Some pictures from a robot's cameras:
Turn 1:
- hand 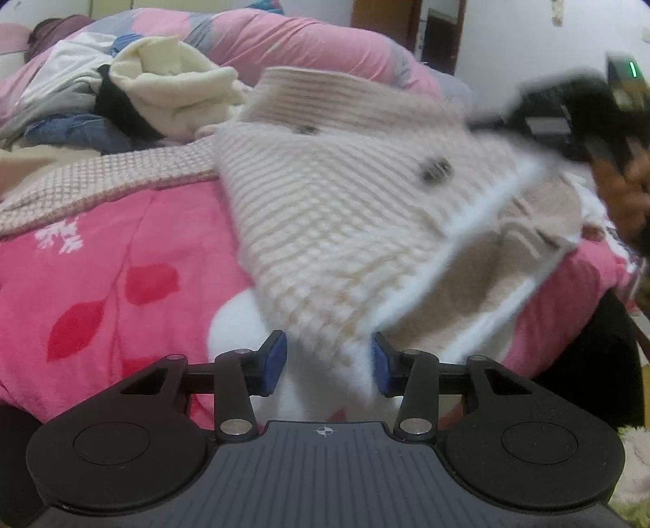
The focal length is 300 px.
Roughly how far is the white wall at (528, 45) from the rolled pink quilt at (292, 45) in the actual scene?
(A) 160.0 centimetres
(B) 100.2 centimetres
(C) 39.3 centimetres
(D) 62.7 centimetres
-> A
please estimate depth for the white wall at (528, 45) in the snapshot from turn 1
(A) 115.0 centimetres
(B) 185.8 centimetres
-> A
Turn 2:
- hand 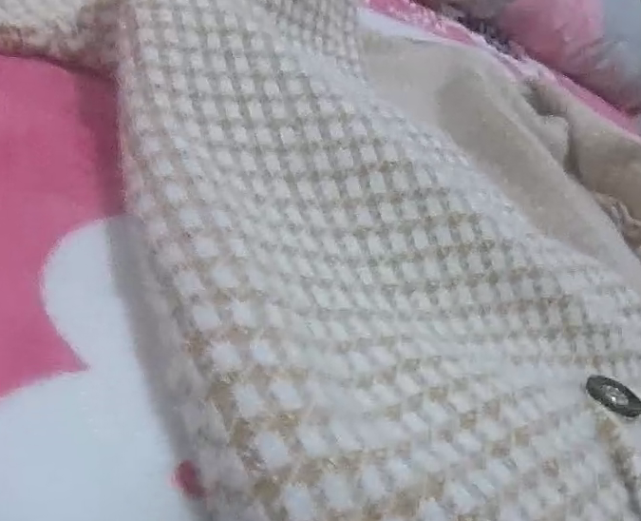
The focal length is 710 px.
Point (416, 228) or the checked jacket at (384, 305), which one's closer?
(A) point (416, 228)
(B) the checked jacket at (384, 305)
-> B
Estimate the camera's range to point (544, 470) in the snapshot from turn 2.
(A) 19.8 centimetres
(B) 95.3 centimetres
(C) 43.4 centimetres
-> A
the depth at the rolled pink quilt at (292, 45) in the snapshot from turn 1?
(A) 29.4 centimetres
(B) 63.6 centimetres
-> B
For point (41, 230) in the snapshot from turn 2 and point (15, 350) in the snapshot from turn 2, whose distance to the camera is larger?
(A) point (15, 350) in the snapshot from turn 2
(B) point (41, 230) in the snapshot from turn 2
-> B
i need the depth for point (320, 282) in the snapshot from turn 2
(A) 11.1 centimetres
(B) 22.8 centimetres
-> B
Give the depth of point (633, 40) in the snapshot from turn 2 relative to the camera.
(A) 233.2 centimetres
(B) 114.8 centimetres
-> B
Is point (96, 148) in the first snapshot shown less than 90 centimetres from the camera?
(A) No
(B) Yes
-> B
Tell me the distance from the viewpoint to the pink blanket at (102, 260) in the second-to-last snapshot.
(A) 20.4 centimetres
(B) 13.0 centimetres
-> A
